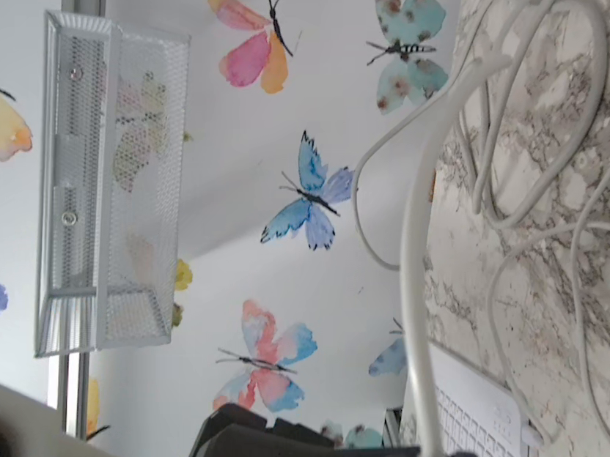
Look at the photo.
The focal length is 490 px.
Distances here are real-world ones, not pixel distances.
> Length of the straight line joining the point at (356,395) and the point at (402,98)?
The distance is about 15.3 inches.
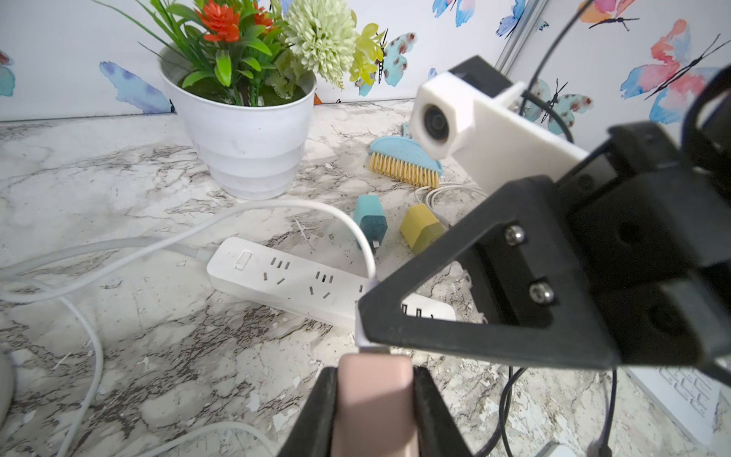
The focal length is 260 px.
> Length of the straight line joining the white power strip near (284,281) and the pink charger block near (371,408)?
The distance is about 6.5 inches.
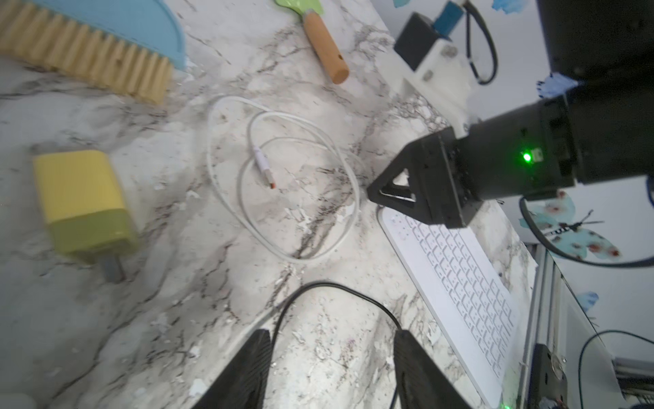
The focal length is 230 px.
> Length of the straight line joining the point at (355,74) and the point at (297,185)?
The distance is about 7.6 inches.
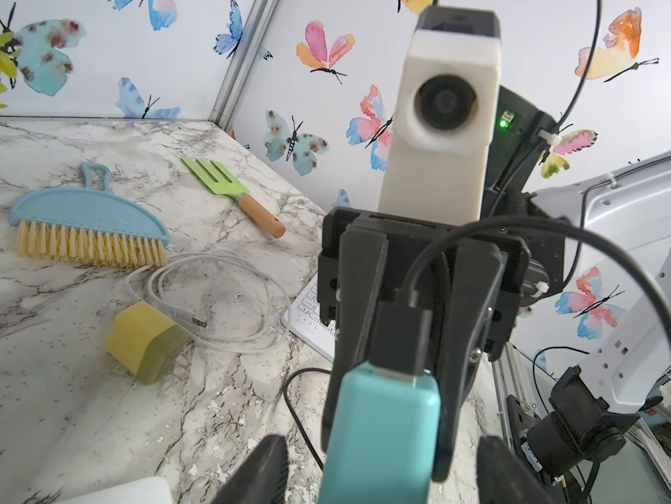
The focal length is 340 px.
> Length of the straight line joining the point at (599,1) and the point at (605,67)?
The distance is about 3.8 inches.
